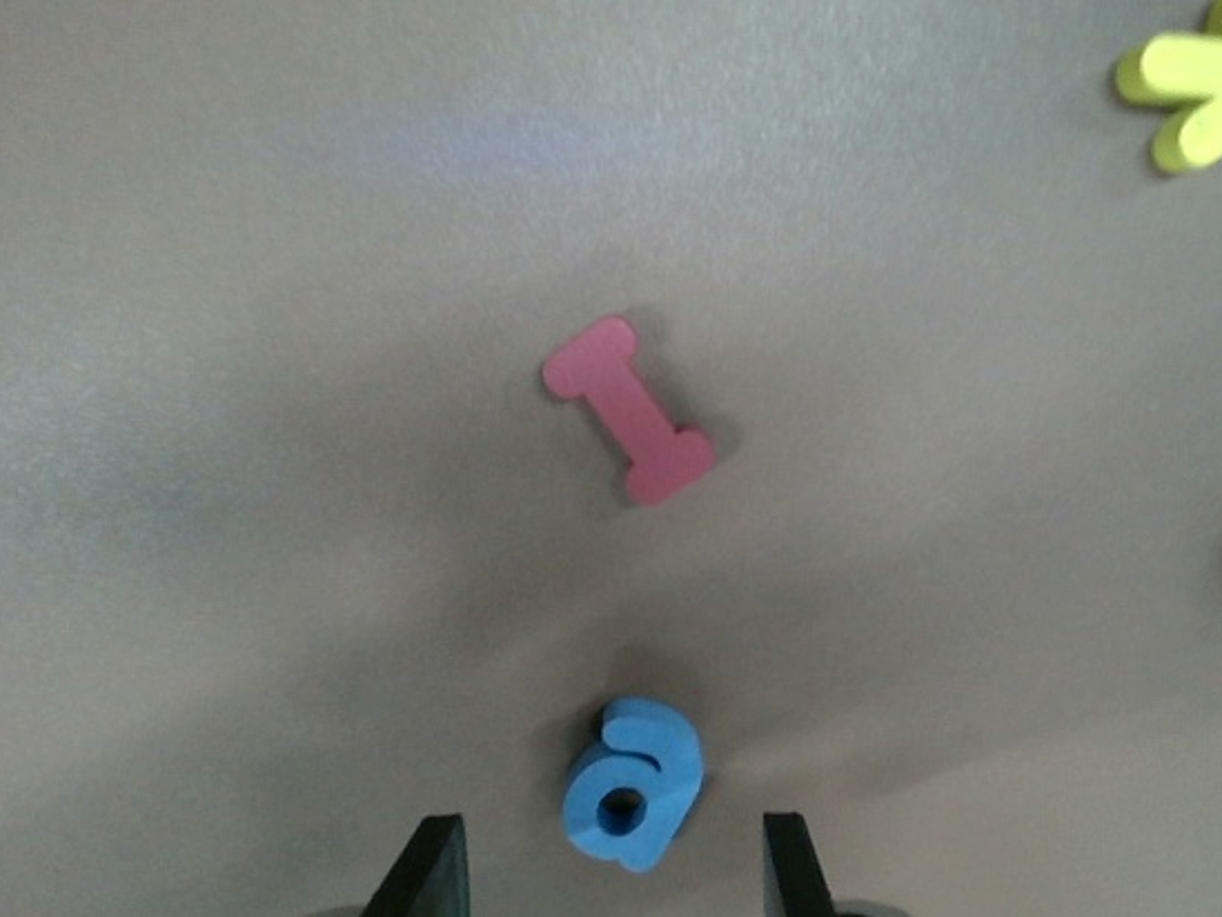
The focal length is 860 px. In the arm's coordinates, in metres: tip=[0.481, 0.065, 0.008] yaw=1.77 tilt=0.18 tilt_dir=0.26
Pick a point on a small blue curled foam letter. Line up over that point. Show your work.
Small blue curled foam letter: at (633, 789)
Spot straight below the gripper: (614, 835)
Offset right in the image ≈ 0.005 m
Offset up in the image ≈ 0.007 m
Image right, in the arm's axes = (cos(yaw), sin(yaw)) = (cos(1.77), sin(1.77)) = (-0.198, 0.980)
Image up, in the arm's axes = (-sin(yaw), cos(yaw)) = (-0.980, -0.198)
Move = offset right * image right + offset up * image up = 0.005 * (-0.198, 0.980) + 0.007 * (-0.980, -0.198) = (-0.008, 0.004) m
Goal = tip + move = (0.481, 0.065) + (-0.008, 0.004) = (0.473, 0.069) m
Length of the move = sqrt((-0.008)^2 + 0.004^2) = 0.009 m
Lined up before moving (within 0.02 m)? 0.009 < 0.02, so yes
